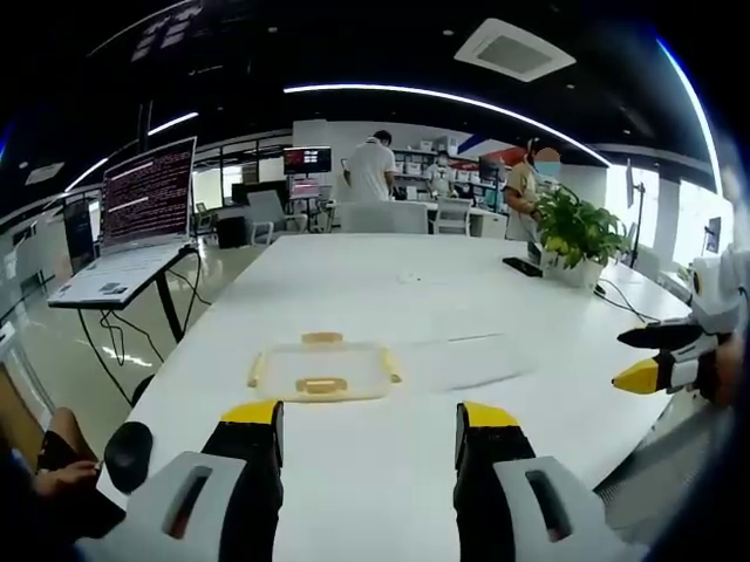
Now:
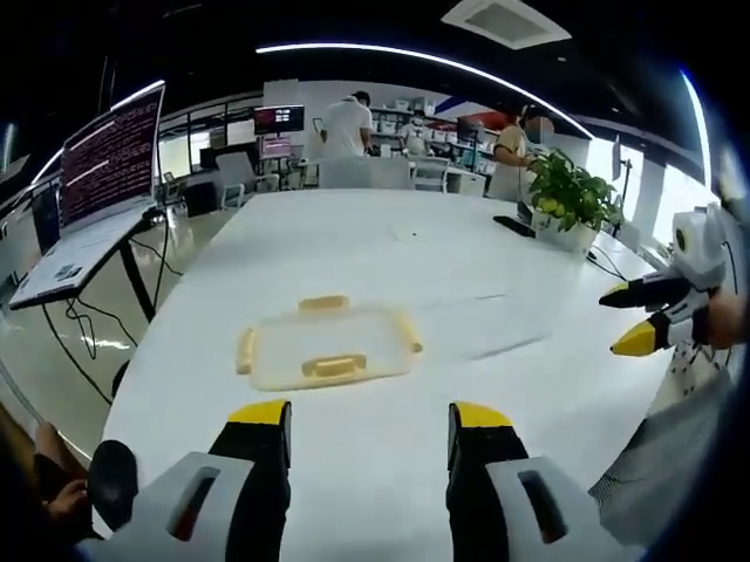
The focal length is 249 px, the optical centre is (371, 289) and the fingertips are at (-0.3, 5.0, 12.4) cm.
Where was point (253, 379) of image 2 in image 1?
[258, 391]
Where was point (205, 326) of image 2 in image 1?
[225, 349]
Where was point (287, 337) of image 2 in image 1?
[289, 362]
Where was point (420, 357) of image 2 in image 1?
[398, 386]
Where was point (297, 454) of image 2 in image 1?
[288, 457]
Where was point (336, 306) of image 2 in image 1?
[332, 341]
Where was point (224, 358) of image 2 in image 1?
[238, 374]
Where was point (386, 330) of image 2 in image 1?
[368, 363]
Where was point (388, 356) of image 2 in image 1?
[368, 383]
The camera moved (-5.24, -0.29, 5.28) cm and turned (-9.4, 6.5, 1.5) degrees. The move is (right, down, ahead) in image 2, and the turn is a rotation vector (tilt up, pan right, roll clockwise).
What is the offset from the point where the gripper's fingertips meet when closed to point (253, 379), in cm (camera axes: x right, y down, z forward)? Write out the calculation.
In image 1: (258, 391)
Lens distortion: too large to triangulate
Estimated depth ≈ 22.1 cm
Right of the camera ≈ -12.0 cm
Down from the camera ≈ 9.2 cm
From the fingertips = (right, down, depth) - fingertips = (-12.0, 9.2, 22.1) - (-0.3, 5.0, 12.4) = (-11.7, 4.2, 9.7) cm
Between the fingers? no
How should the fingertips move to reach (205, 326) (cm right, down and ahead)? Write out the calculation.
In image 1: (225, 349)
Lens distortion: too large to triangulate
Estimated depth ≈ 27.7 cm
Right of the camera ≈ -22.2 cm
Down from the camera ≈ 4.9 cm
From the fingertips = (right, down, depth) - fingertips = (-22.2, 4.9, 27.7) - (-0.3, 5.0, 12.4) = (-21.9, -0.1, 15.3) cm
Between the fingers? no
